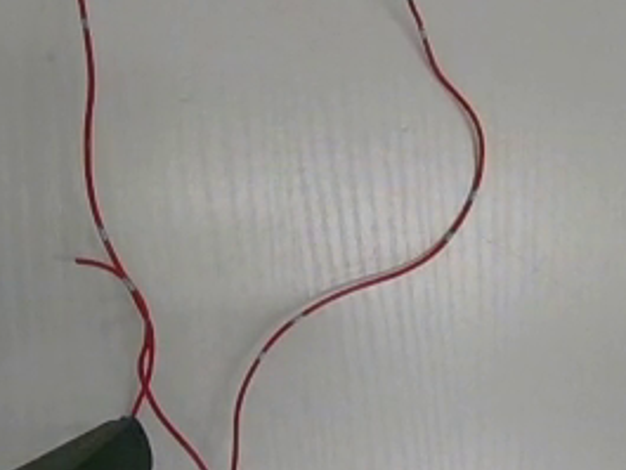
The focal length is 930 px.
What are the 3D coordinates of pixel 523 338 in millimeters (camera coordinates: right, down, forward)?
(64, 32, 278)

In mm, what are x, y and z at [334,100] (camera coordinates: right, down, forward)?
(6, -37, 264)

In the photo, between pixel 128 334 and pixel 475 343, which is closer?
pixel 128 334

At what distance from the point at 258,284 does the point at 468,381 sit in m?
0.070

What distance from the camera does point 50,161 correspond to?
249 mm

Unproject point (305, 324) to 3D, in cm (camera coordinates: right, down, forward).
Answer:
(-0.2, 2.6, 26.4)

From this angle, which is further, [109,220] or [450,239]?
[450,239]

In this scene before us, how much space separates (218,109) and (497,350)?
0.107m

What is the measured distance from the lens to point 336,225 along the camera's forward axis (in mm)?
265

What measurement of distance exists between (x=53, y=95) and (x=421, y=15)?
0.102 meters

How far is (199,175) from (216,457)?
0.255ft

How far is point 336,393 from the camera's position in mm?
266

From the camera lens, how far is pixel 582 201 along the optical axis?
11.06 inches

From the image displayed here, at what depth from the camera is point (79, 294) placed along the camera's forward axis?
0.823ft

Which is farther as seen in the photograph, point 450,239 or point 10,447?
point 450,239

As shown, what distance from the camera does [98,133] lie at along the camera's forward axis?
0.251 meters

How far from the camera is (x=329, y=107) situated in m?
0.264

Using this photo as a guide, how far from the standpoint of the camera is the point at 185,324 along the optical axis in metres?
0.257

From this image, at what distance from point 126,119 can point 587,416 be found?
0.536 ft

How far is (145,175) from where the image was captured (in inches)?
9.99

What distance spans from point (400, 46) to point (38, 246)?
11.2 cm
